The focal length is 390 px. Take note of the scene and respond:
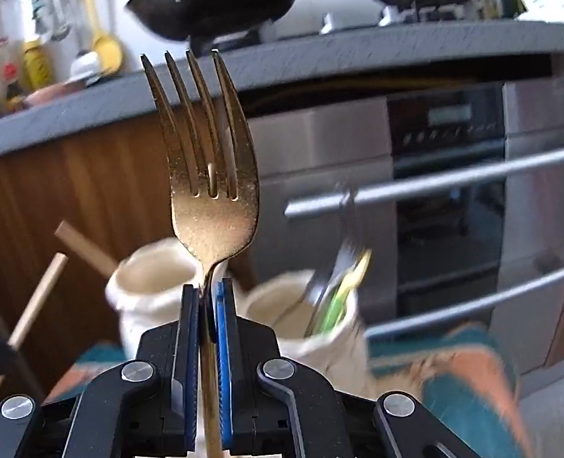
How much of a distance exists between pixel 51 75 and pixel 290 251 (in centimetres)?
84.2

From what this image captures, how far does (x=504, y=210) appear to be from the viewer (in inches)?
20.97

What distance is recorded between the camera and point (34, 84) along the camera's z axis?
0.824 meters

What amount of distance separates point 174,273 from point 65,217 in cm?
29.9

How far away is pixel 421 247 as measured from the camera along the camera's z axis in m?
0.545

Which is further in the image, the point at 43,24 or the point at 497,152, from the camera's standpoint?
the point at 43,24

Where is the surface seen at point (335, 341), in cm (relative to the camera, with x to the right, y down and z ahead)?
(3.3, 6.7, 22.4)

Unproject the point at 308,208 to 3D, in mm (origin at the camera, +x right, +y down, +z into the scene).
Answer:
(32, -24, 459)

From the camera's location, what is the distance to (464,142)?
48.6 centimetres

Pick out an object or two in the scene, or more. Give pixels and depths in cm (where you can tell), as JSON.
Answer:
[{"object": "gold fork", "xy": [211, 188]}, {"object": "counter", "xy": [398, 48], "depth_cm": 40.5}]

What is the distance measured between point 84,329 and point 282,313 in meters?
0.442

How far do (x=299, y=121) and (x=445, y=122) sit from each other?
0.659 feet

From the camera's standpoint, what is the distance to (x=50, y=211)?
47.6cm

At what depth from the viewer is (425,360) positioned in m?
0.327

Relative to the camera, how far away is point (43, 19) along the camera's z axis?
2.554 ft

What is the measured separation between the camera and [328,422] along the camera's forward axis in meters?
0.068

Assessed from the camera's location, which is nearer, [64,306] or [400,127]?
[400,127]

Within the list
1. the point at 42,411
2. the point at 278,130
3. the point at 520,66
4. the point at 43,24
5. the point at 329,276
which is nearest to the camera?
the point at 42,411
